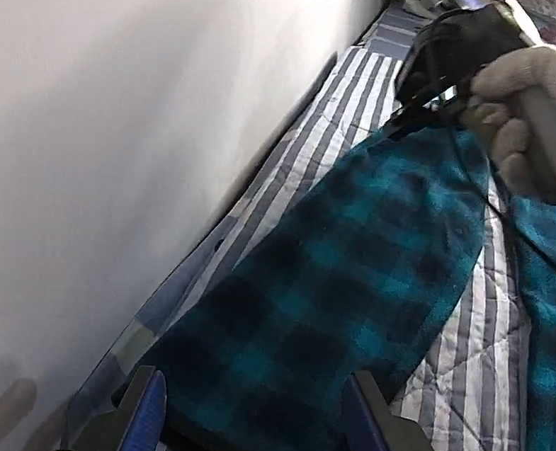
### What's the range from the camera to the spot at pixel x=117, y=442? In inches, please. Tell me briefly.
3.0 in, roughly.

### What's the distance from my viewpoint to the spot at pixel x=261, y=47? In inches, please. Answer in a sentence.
The depth is 13.9 in.

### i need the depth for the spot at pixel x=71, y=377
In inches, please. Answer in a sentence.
It's 8.1 in away.

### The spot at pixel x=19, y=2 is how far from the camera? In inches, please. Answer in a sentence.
The camera is 4.6 in from the spot at pixel x=19, y=2.

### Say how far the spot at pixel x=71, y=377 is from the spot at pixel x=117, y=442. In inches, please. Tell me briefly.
Around 6.2 in.

